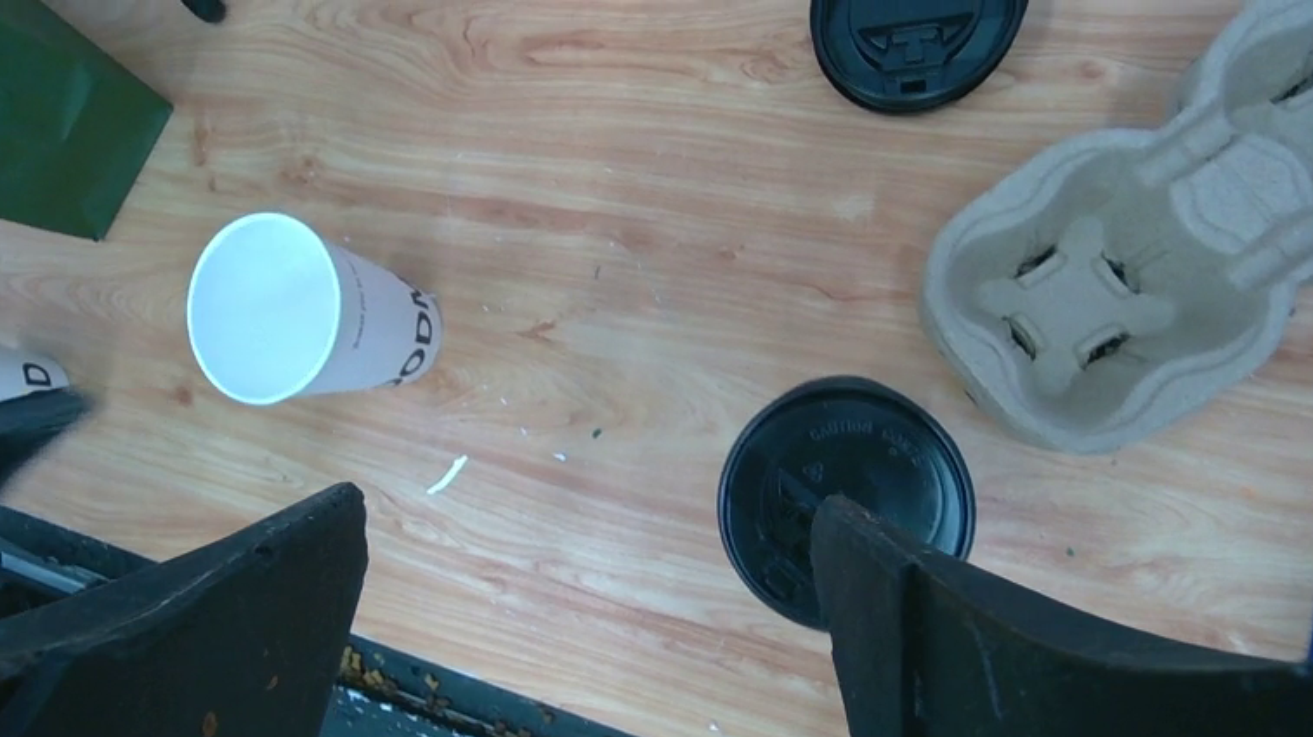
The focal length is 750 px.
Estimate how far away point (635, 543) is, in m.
0.40
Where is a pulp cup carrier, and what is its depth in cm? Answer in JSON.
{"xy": [1156, 245], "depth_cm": 27.8}
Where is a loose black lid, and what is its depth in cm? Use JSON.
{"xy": [918, 44], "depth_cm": 34.3}
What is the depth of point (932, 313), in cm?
28.4
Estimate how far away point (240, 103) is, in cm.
48.7
